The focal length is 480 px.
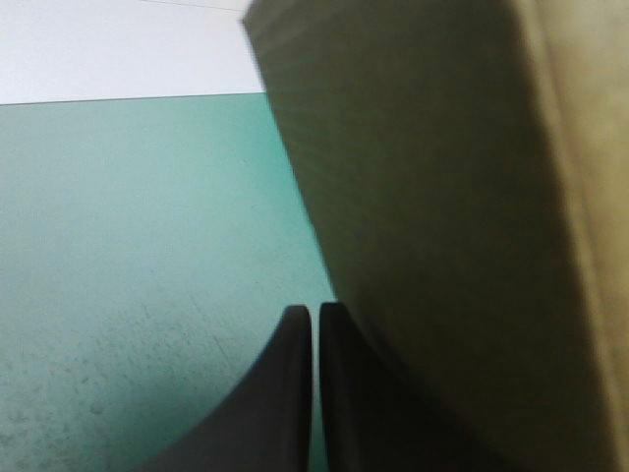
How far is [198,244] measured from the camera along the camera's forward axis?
483mm

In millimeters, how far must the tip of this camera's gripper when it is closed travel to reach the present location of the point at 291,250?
414

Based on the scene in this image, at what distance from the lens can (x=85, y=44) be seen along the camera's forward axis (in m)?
0.63

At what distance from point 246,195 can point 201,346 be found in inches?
8.87

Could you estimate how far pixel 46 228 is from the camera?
16.87 inches

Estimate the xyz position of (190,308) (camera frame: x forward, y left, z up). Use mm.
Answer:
(418, 104, -83)

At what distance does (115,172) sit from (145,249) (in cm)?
11.0

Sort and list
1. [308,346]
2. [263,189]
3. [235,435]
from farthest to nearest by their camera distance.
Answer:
1. [263,189]
2. [308,346]
3. [235,435]

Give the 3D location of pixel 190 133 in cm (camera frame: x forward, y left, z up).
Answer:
(62.0, 15.4, 10.0)

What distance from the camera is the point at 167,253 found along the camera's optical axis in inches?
18.07

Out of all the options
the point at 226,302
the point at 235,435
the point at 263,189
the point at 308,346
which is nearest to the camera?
the point at 235,435

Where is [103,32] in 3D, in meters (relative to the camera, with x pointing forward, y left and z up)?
(0.633, 0.267, 0.231)

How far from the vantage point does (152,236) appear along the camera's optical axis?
0.47 metres

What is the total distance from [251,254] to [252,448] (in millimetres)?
443

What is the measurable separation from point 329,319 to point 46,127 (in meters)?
0.51

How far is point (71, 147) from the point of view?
510 millimetres

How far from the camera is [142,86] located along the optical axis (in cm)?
68.4

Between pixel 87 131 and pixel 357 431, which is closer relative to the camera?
pixel 357 431

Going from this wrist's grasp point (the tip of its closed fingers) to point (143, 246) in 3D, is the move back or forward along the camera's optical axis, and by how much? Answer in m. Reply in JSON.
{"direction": "forward", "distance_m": 0.335}

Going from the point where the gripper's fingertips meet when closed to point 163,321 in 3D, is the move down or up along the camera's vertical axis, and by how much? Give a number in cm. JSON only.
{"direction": "down", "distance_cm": 5.8}

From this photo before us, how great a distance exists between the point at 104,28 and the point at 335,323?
647 millimetres

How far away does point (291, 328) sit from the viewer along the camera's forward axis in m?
0.10

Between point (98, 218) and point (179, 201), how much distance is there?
87mm

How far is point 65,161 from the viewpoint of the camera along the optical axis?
0.49m

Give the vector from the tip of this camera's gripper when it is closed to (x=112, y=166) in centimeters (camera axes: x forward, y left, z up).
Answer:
(39.8, 21.2, 7.9)

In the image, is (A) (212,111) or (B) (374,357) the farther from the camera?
(A) (212,111)
